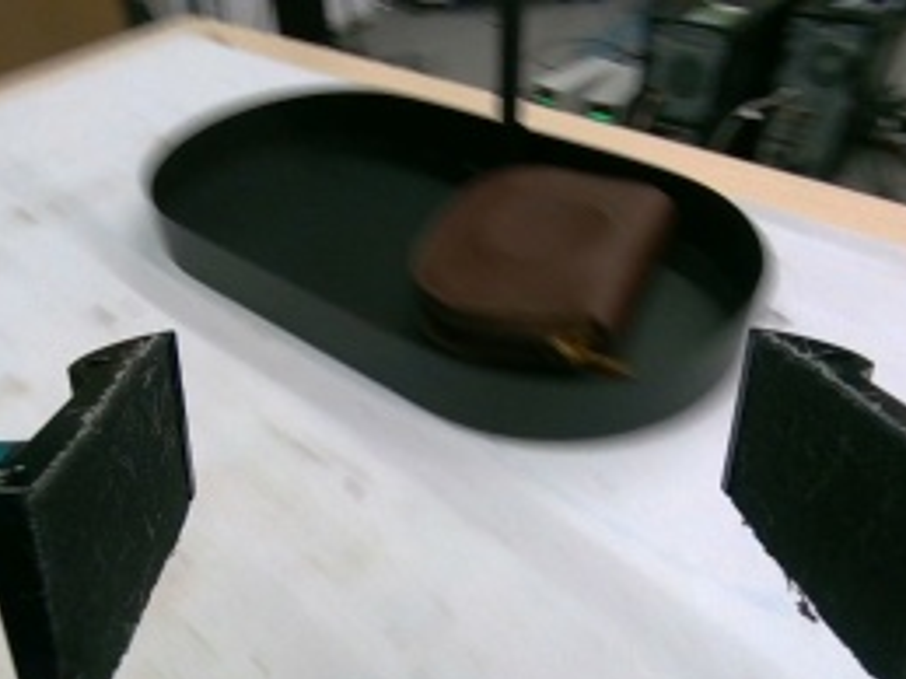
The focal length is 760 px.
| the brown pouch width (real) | 8.4 cm |
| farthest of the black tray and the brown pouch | the black tray |
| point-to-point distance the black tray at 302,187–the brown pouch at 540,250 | 16.7 cm |
